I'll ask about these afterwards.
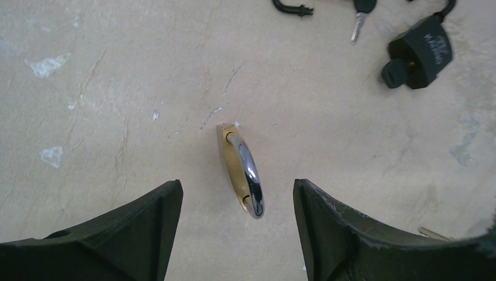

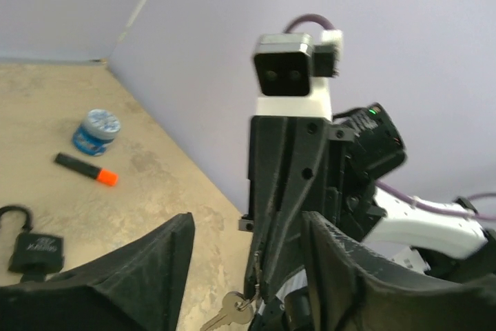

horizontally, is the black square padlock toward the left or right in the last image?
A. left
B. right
A
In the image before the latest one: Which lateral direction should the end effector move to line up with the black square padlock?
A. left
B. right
B
